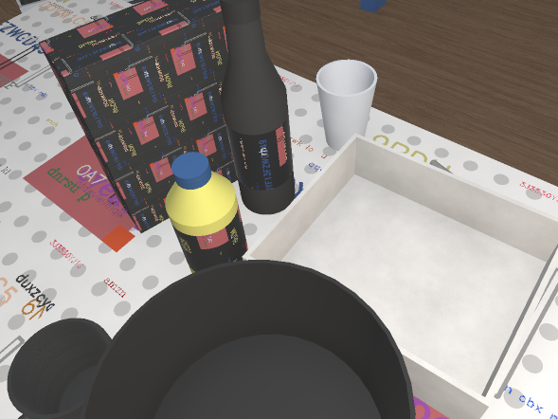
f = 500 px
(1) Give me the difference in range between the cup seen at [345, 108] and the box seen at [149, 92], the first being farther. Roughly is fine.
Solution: Looks like 0.10 meters.
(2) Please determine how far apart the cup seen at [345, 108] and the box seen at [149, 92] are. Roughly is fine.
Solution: Approximately 0.21 meters.
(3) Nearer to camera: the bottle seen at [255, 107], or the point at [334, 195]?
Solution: The bottle seen at [255, 107].
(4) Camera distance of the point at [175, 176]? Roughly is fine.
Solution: Depth: 0.40 meters.
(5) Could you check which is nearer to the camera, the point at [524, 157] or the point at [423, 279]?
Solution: The point at [423, 279] is in front.
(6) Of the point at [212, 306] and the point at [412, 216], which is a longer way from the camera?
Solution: The point at [412, 216] sits farther back.
